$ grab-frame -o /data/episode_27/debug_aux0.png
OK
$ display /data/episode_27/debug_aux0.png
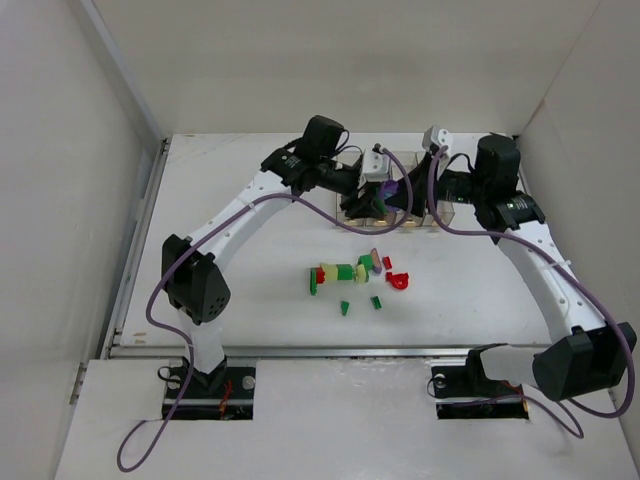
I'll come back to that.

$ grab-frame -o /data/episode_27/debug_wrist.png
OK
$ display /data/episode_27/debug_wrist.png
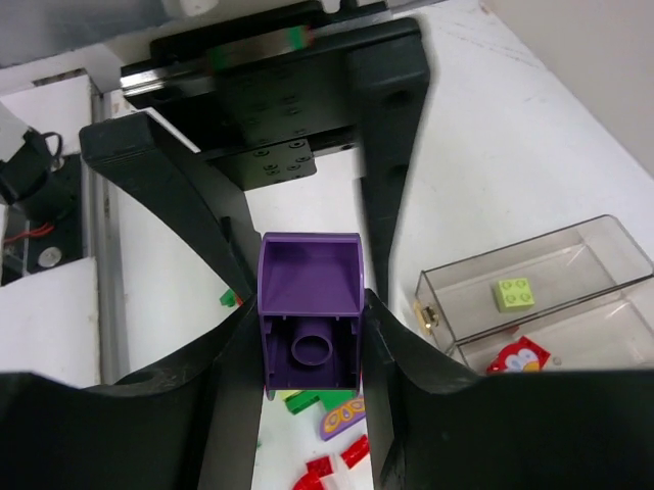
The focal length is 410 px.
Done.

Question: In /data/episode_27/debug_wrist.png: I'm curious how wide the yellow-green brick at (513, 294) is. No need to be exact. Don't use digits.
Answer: Four centimetres

